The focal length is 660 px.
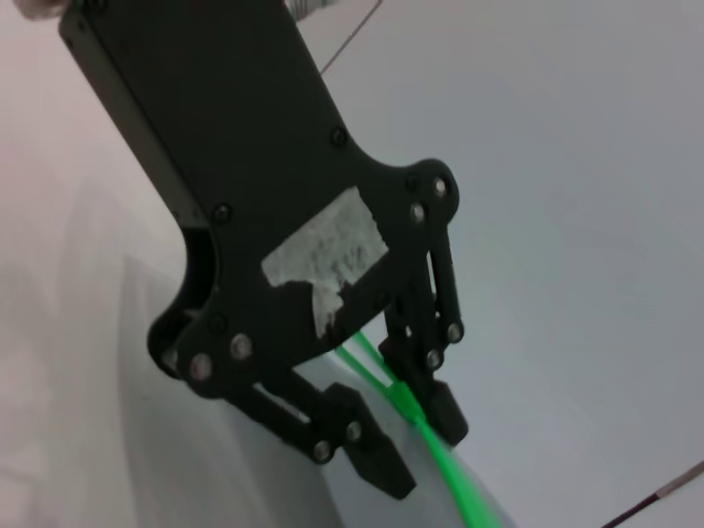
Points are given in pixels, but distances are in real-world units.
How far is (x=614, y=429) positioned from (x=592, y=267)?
107 millimetres

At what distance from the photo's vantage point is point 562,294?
1.530ft

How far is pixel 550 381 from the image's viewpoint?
46.1cm

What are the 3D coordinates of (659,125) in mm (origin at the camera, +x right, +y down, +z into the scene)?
(200, -93, 449)

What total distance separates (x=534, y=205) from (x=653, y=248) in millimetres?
91

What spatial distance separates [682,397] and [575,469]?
82mm

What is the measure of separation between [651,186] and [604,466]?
0.185 m

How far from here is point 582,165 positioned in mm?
476

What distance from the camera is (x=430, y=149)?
567 mm

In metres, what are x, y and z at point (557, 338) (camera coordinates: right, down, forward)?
(0.137, 0.050, 0.463)

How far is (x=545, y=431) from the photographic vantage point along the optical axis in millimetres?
457

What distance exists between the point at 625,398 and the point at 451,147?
9.46 inches

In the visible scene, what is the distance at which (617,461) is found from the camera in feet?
1.388

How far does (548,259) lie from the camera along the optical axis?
0.478 metres

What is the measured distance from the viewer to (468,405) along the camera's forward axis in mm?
498

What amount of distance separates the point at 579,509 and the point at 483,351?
0.124m

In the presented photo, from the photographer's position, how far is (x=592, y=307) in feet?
1.482

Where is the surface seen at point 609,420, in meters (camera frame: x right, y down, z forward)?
(0.161, 0.100, 0.431)
